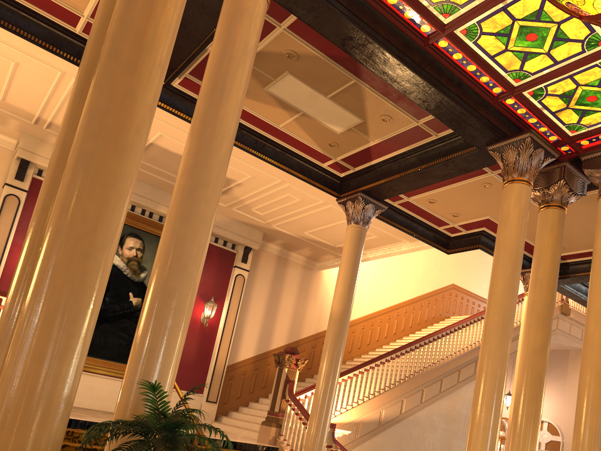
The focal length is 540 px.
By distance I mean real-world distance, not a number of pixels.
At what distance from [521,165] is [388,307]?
10.0 metres

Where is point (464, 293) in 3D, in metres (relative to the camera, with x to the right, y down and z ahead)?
(5.67, 2.31, 18.38)

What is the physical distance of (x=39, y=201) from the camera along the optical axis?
12.2 ft

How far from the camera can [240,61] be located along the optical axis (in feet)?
15.3

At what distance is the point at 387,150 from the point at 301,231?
4797 millimetres

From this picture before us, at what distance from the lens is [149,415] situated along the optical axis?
3.15 m

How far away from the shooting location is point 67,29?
24.7 ft

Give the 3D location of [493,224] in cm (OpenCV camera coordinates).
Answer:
(360, -4, 1011)

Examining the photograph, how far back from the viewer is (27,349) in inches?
106

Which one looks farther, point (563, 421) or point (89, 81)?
point (563, 421)

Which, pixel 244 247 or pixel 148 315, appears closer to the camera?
pixel 148 315

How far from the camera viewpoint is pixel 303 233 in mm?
13053

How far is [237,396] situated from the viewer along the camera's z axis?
1301 centimetres

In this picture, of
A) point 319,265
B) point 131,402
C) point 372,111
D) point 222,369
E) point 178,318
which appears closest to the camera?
point 131,402

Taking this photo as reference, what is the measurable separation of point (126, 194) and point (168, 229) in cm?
105

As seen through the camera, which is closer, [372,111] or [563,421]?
[372,111]

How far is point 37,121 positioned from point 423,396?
9218 millimetres

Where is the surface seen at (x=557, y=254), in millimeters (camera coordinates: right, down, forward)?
(3356, 362, 6929)

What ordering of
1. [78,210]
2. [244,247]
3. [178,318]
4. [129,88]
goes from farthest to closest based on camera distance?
[244,247] → [178,318] → [129,88] → [78,210]

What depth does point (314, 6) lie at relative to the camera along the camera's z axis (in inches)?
226

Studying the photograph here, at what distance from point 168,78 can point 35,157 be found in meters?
4.86

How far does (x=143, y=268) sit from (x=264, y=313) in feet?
10.8

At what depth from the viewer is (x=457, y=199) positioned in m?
9.50
